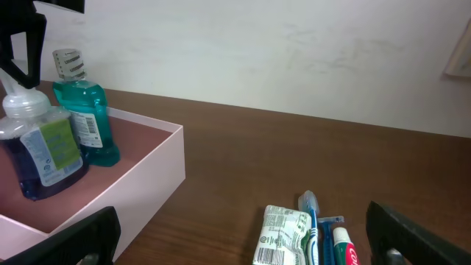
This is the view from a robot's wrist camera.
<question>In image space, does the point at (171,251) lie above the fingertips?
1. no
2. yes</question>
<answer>1</answer>
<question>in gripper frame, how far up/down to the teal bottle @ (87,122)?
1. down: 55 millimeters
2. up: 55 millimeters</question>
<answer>1</answer>
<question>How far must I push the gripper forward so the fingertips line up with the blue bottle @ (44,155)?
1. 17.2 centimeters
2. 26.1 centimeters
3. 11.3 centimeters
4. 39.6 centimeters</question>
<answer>1</answer>
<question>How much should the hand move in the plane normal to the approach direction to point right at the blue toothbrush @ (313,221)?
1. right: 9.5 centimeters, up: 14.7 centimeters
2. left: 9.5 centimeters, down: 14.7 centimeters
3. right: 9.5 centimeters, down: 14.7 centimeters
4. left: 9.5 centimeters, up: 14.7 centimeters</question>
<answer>3</answer>
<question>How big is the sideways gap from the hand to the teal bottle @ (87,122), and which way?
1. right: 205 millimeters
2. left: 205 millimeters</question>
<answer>2</answer>
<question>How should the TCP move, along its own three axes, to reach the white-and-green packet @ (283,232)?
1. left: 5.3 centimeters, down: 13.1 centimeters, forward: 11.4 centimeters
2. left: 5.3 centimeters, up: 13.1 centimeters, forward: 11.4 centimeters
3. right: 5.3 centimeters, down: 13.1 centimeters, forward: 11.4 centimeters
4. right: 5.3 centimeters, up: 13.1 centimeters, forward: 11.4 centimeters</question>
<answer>3</answer>
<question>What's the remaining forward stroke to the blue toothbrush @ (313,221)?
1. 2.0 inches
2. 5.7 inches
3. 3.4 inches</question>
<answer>2</answer>
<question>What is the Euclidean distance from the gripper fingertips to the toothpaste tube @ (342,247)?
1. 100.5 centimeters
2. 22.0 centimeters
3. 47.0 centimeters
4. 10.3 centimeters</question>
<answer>2</answer>
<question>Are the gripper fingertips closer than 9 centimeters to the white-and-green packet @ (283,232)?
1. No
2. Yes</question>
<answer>1</answer>
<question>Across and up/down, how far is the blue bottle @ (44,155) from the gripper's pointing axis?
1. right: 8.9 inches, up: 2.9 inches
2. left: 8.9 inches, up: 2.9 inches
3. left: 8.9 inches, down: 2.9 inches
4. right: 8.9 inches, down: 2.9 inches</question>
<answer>3</answer>
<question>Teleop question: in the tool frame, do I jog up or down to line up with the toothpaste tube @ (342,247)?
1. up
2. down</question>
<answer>2</answer>
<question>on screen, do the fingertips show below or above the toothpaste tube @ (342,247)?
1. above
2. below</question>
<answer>1</answer>
